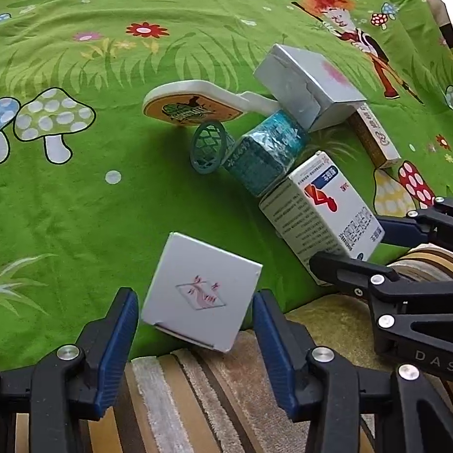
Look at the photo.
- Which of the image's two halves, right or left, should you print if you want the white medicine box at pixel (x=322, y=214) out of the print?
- left
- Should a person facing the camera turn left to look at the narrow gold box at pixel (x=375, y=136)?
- yes
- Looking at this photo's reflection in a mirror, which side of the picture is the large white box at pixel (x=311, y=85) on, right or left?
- left
